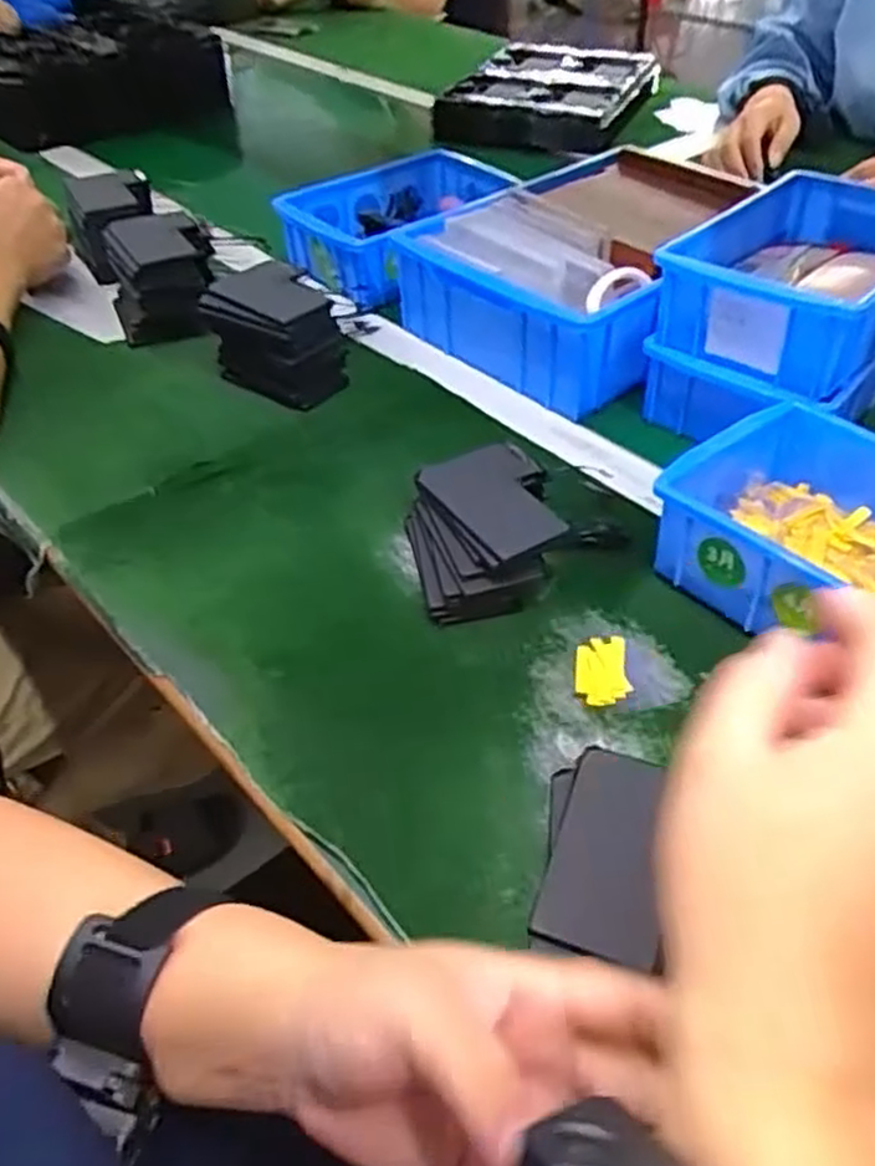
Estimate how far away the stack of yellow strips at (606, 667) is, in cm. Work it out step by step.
Edge pixels: (603, 637), (603, 708)
True size ≈ 3.7 cm
Size in the image = 708 − 637 = 71 px
Focal length ≈ 870 px
Depth = focal length × true size / size in the image = 870 × 3.7 / 71 = 45.3 cm
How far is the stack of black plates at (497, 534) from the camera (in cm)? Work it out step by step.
Edge pixels: (468, 451), (510, 612)
True size ≈ 9.5 cm
Size in the image = √((510 − 468)² + (612 − 451)²) = 166 px
Depth = focal length × true size / size in the image = 870 × 9.5 / 166 = 49.8 cm
